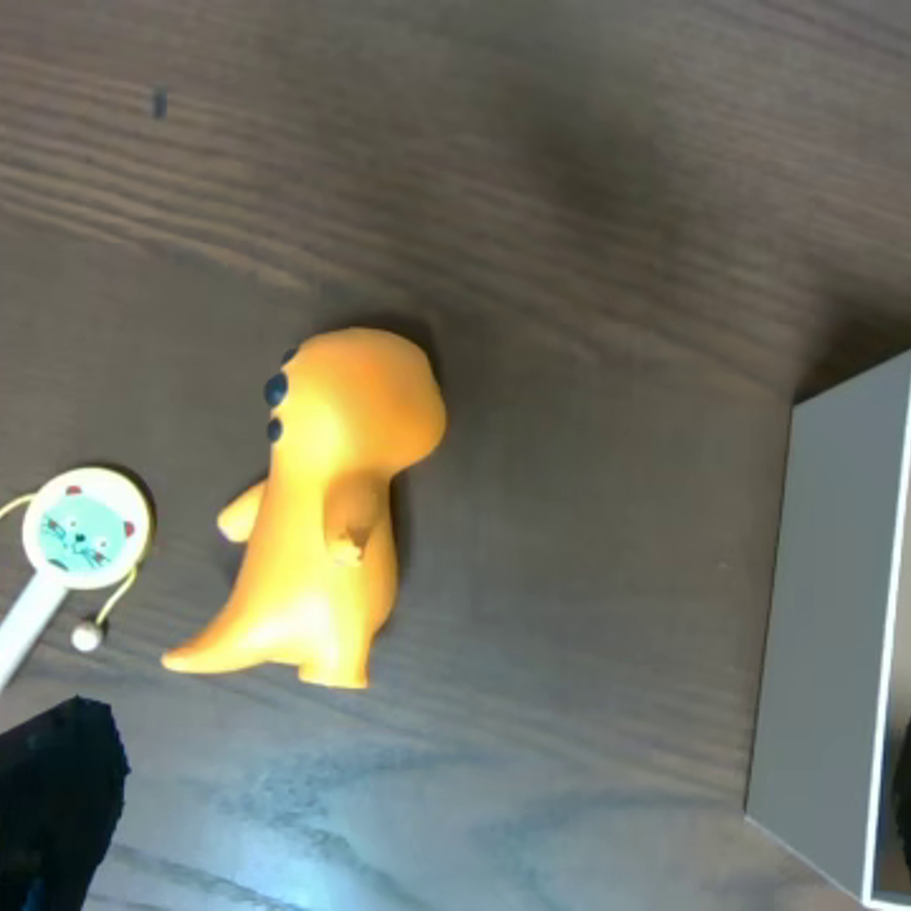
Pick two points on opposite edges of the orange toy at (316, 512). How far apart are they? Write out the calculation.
Actual size ~ 12.8 cm
Opposite edges: (268, 659), (377, 332)
Size in the image = sqrt((377 - 268)**2 + (659 - 332)**2) = 345 px
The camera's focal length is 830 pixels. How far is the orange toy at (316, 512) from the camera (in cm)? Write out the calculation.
Distance = focal length * actual size / size in the image = 830 * 12.8 / 345 = 30.8 cm
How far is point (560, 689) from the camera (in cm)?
35.6
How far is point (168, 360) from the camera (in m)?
0.362
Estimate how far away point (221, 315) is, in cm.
36.7
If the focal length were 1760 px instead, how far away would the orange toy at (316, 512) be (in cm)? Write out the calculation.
Distance = focal length * actual size / size in the image = 1760 * 12.8 / 345 = 65.3 cm
